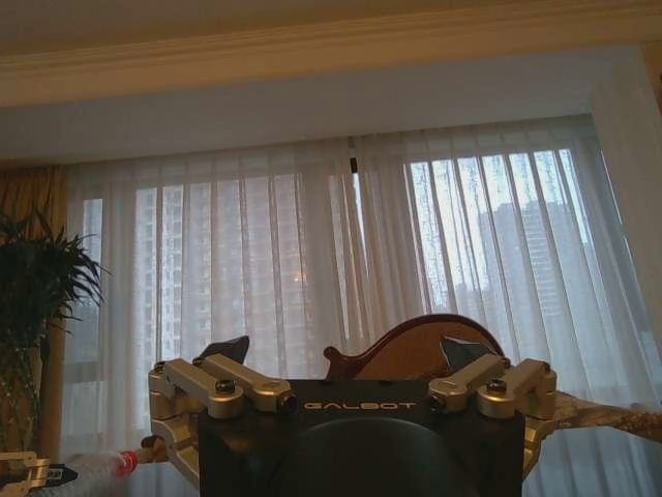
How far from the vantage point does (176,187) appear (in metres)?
2.77

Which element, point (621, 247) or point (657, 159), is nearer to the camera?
point (657, 159)

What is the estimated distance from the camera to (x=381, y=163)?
2775 millimetres

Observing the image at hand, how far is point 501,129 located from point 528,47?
0.97 meters

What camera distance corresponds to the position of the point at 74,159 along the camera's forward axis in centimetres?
258.9

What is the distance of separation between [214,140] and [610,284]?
262.4cm

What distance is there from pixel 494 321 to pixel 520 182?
951mm

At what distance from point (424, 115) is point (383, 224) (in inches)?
28.28

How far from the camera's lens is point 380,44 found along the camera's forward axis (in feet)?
6.24

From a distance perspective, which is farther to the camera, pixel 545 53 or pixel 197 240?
pixel 197 240

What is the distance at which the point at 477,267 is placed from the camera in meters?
2.57

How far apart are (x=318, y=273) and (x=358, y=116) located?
987 millimetres

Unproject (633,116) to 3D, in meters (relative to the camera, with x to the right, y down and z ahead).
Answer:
(1.486, -0.650, 1.934)

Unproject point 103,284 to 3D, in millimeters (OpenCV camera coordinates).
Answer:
(-1453, 217, 2636)

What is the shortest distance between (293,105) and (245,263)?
1036 mm

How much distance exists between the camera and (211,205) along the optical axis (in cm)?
272.5

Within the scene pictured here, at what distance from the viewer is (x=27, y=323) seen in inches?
73.41

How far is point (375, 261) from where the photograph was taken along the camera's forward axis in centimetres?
261.6

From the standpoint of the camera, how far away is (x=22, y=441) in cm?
174.0

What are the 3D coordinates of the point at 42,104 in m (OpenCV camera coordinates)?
(-1.376, -0.716, 1.951)

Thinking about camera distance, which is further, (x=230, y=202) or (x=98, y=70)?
(x=230, y=202)
